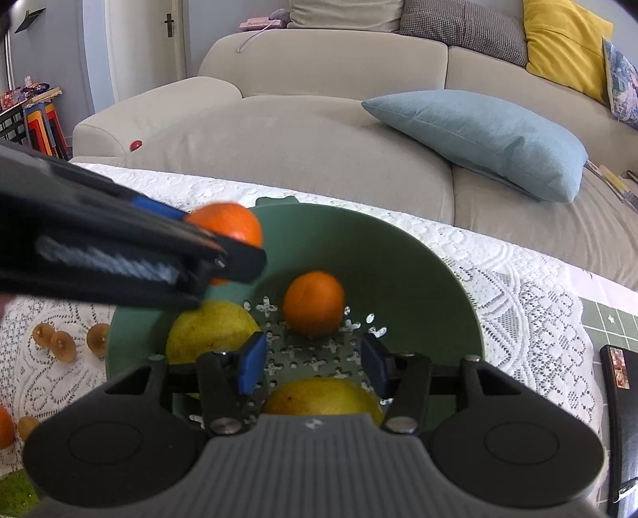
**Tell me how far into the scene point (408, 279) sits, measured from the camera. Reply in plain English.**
Relative to the camera, point (408, 279) sits at a depth of 194 mm.

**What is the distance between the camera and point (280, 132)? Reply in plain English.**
The camera's distance to point (280, 132) comes out to 557 mm.

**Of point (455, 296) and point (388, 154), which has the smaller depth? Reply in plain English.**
Out of point (455, 296) and point (388, 154), closest to the camera is point (455, 296).

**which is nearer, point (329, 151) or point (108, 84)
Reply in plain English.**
Of point (108, 84) and point (329, 151), the one nearer the lens is point (329, 151).

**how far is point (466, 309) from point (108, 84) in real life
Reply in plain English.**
In the real scene, point (108, 84) and point (466, 309) are separated by 2588 mm, point to point.

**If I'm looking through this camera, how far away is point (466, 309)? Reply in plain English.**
From the lens, point (466, 309) is about 150 mm away.

